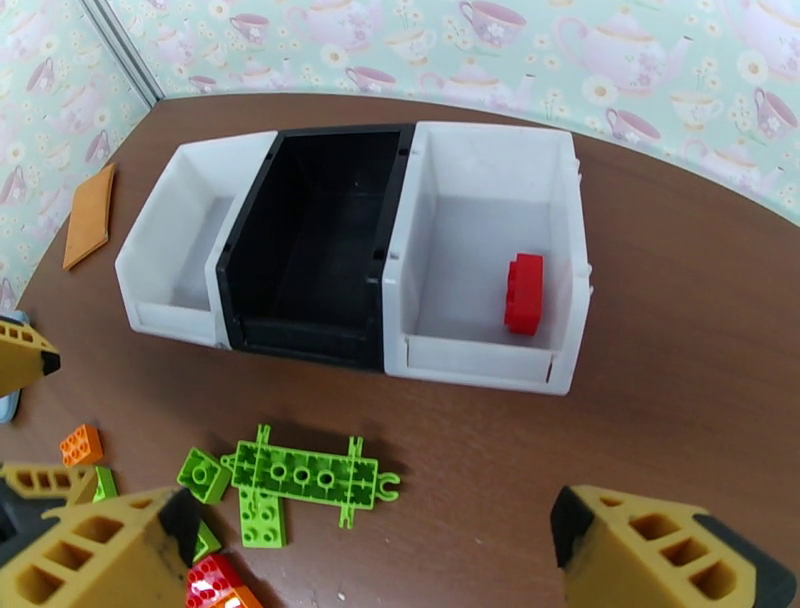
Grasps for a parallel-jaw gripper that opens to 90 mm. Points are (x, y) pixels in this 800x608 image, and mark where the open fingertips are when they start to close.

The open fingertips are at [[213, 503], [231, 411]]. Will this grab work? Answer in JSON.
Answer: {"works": false, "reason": "misses"}

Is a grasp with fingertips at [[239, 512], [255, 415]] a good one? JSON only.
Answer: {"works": false, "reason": "off_balance"}

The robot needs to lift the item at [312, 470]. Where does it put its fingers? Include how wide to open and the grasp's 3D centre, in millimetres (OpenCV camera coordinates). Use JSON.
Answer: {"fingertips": [[300, 515], [323, 439]], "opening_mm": 57, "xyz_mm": [-50, 115, 267]}

